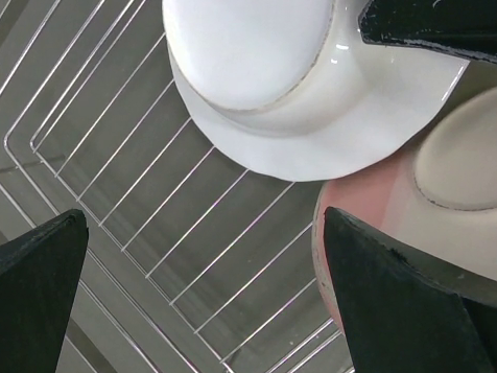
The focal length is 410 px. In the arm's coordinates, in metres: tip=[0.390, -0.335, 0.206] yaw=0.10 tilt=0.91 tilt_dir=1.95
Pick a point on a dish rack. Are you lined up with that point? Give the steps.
Dish rack: at (64, 117)
Where the gripper would land, going straight down: (284, 187)
Offset right in the image ≈ -0.204 m
Offset up in the image ≈ 0.064 m
Image right, in the arm's axes = (cos(yaw), sin(yaw)) = (cos(0.10), sin(0.10)) = (0.995, 0.100)
Image up, in the arm's axes = (-sin(yaw), cos(yaw)) = (-0.100, 0.995)
Move = offset right × image right + offset up × image up = -0.204 × (0.995, 0.100) + 0.064 × (-0.100, 0.995) = (-0.209, 0.043) m
Target = tip + move = (0.390, -0.335) + (-0.209, 0.043) = (0.181, -0.292) m
Length of the move = √((-0.209)² + 0.043²) = 0.213 m
Lined up (within 0.02 m)? 0.213 ≥ 0.02, so no
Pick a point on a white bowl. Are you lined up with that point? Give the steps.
White bowl: at (280, 80)
Where the gripper would land, going straight down: (284, 187)
Offset right in the image ≈ 0.020 m
Offset up in the image ≈ 0.057 m
Image right, in the arm's axes = (cos(yaw), sin(yaw)) = (cos(0.10), sin(0.10)) = (0.995, 0.100)
Image up, in the arm's axes = (-sin(yaw), cos(yaw)) = (-0.100, 0.995)
Move = offset right × image right + offset up × image up = 0.020 × (0.995, 0.100) + 0.057 × (-0.100, 0.995) = (0.014, 0.059) m
Target = tip + move = (0.390, -0.335) + (0.014, 0.059) = (0.404, -0.276) m
Length of the move = √(0.014² + 0.059²) = 0.061 m
Lined up (within 0.02 m)? 0.061 ≥ 0.02, so no
